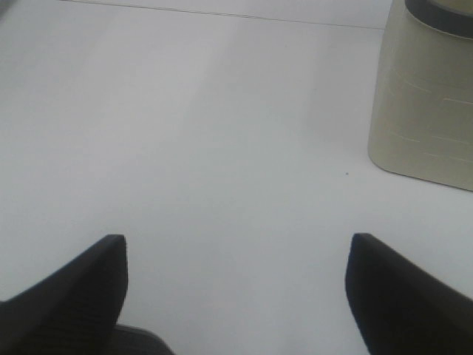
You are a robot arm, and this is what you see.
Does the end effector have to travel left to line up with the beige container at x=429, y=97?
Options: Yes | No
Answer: No
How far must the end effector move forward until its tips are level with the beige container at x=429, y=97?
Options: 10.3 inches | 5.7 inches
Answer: 10.3 inches
